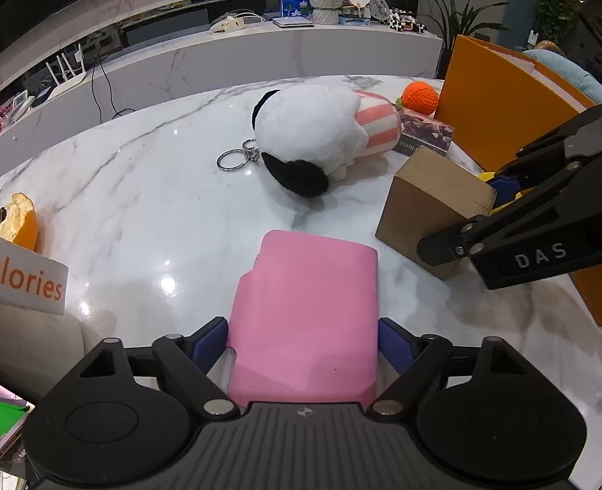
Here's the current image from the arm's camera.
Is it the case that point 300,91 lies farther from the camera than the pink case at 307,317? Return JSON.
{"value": true}
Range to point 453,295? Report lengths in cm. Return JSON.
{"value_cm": 16.9}
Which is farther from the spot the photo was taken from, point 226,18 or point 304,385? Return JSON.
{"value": "point 226,18"}
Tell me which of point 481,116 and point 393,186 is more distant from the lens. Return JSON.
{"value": "point 481,116"}
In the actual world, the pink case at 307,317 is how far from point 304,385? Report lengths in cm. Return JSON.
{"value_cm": 3.3}
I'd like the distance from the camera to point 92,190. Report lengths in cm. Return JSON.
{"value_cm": 22.9}
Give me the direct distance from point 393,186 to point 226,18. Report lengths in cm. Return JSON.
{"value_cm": 131.1}
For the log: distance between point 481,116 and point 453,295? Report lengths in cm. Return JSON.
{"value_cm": 18.4}
